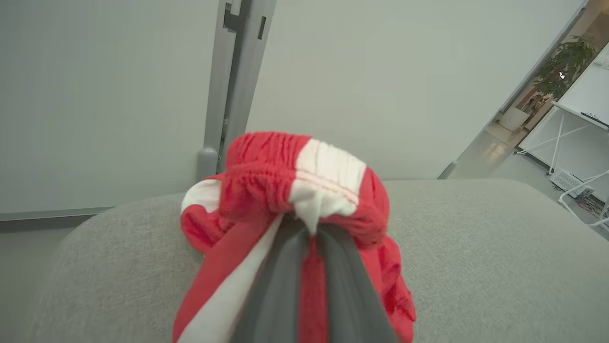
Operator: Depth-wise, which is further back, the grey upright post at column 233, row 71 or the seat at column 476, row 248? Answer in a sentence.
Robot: In terms of distance to the camera, between the grey upright post at column 233, row 71 and the seat at column 476, row 248 the larger belongs to the grey upright post.
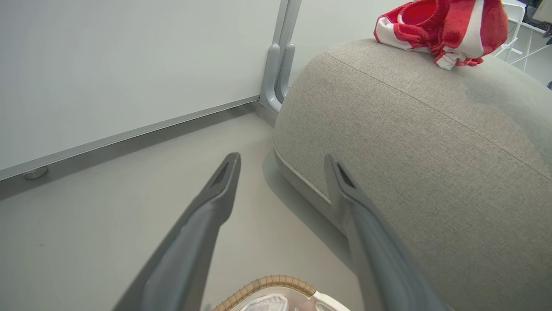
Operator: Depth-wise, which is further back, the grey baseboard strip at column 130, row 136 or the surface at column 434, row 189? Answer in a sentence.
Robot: In terms of distance to the camera, between the grey baseboard strip at column 130, row 136 and the surface at column 434, row 189 the larger belongs to the grey baseboard strip at column 130, row 136.
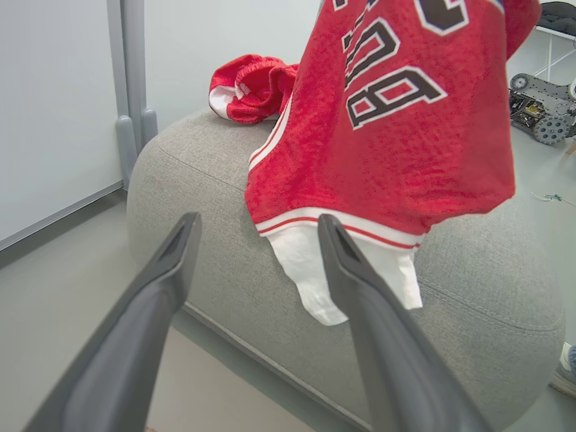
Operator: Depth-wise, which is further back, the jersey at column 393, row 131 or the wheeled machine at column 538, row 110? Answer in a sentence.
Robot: In terms of distance to the camera, between the jersey at column 393, row 131 and the wheeled machine at column 538, row 110 the larger belongs to the wheeled machine.
